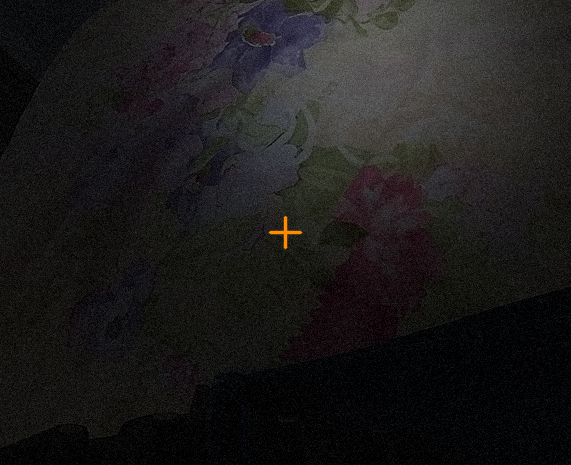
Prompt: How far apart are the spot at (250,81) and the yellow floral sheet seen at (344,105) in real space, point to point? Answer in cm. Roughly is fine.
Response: 9 cm

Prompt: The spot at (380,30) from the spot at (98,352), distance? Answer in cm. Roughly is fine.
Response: 30 cm

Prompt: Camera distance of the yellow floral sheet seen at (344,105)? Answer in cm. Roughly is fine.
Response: 27 cm

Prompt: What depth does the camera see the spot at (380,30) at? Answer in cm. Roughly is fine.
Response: 31 cm

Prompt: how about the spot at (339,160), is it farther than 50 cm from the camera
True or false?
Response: false

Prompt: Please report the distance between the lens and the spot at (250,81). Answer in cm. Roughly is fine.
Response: 33 cm

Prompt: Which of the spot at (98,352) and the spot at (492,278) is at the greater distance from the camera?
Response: the spot at (98,352)

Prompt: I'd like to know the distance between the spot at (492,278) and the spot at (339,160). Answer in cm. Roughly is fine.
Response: 11 cm

